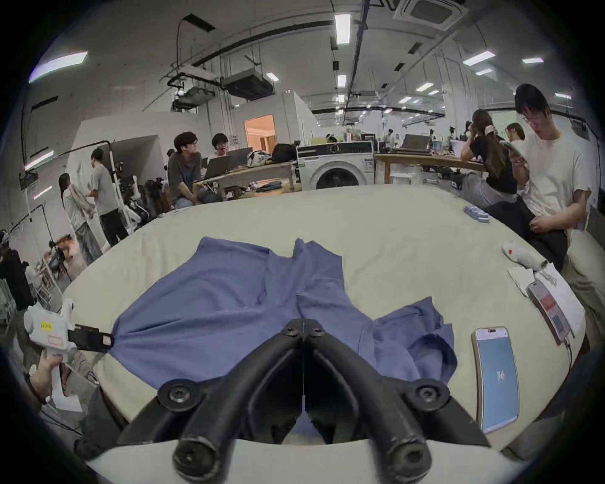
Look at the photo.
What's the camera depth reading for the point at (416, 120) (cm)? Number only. 554
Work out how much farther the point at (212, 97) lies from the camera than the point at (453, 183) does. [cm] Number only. 124
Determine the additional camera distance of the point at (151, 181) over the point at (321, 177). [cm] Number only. 209
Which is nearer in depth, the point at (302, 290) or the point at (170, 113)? point at (302, 290)
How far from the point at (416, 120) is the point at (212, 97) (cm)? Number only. 804
